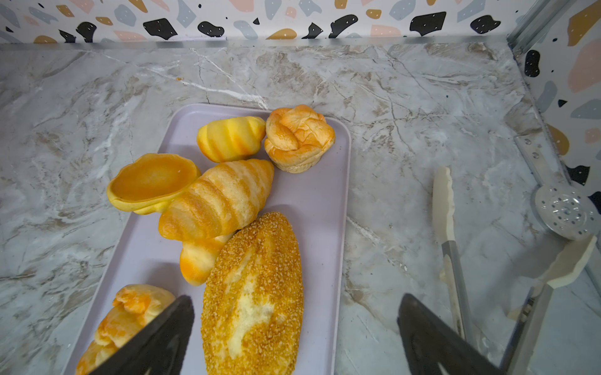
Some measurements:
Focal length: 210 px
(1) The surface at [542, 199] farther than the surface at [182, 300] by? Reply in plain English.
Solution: Along the viewing axis, the surface at [542, 199] lies beyond the surface at [182, 300] by 16.9 cm.
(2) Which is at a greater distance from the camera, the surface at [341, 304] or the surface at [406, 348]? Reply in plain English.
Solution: Depth comparison of the surface at [341, 304] and the surface at [406, 348]: the farther is the surface at [341, 304].
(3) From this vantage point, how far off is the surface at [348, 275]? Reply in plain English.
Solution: The camera depth at the surface at [348, 275] is 24.3 cm.
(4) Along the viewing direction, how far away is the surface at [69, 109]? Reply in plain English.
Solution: The surface at [69, 109] appears at a camera distance of 35.2 cm.
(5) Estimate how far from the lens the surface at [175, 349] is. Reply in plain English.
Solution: Seen from the camera, the surface at [175, 349] lies at a depth of 8.2 cm.
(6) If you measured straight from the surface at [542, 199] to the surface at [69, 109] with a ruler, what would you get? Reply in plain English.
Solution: The straight-line distance between the surface at [542, 199] and the surface at [69, 109] is 70.0 cm.
